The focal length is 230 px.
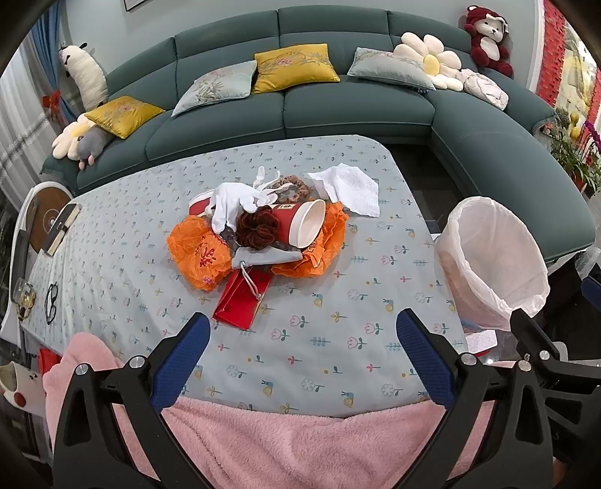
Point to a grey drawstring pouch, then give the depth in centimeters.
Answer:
(263,258), 31.5 centimeters

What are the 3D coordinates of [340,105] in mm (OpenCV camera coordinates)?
(167, -586, 840)

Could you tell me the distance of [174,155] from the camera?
0.91m

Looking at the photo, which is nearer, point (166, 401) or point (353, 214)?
point (166, 401)

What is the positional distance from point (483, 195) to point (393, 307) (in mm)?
613

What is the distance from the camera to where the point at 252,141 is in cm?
91.9

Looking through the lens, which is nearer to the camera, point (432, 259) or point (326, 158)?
point (432, 259)

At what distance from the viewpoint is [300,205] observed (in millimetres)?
337

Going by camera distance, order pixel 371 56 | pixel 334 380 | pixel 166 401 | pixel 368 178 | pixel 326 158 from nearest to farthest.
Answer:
pixel 166 401 < pixel 334 380 < pixel 368 178 < pixel 326 158 < pixel 371 56

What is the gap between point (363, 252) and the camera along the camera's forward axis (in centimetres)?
34.5

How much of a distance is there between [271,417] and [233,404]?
0.176 feet

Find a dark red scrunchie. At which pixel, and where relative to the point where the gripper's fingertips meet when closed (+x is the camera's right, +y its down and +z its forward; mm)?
(259, 226), offset (-60, -62, 199)

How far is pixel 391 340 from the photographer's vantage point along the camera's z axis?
264 millimetres

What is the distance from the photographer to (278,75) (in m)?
0.91

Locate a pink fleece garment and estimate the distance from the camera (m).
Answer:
[301, 444], 0.186 m

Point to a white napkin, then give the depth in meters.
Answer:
[351,188], 0.404 meters

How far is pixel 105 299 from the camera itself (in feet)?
1.08

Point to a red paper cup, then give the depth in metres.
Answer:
(297,226), 0.321 metres

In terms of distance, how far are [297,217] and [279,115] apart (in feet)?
2.46

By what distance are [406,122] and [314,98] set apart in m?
0.42

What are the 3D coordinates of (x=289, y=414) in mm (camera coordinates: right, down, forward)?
(-14, 201, 221)

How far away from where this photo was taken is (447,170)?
870mm

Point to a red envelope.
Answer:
(244, 297)
